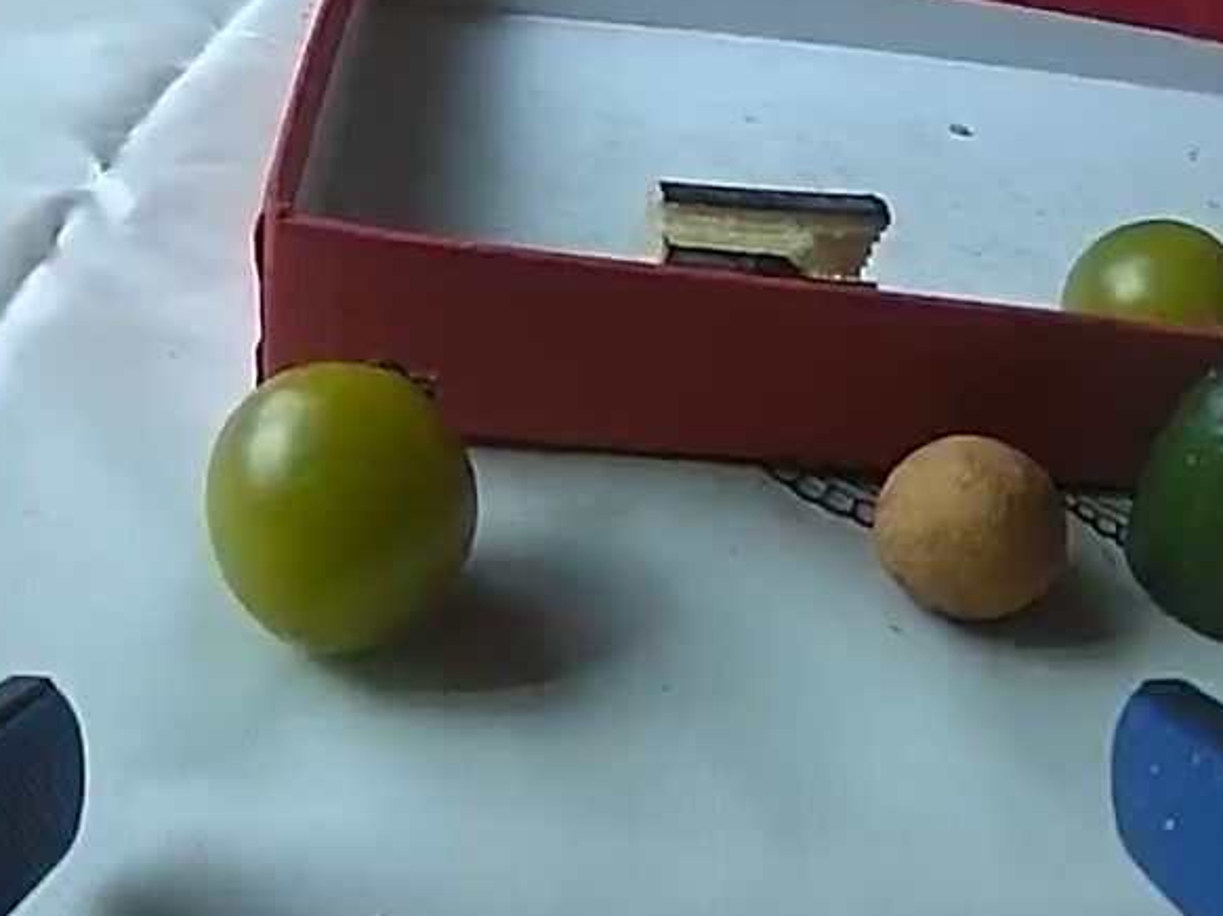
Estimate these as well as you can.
Q: When the green tomato at (335, 484) is spotted after the small brown fruit at (965, 511) during a straight side-to-side glance across the photo, toward which side, right or left, is the glance moving?
A: left
Q: Would the small brown fruit at (965, 511) mostly fit inside a crop of the image's left half?
A: no
Q: Suppose a robot must pull the green tomato at (335, 484), not push it, so it lines up with the image centre. Which side of the green tomato at (335, 484) should the gripper hold, left or right?
A: right
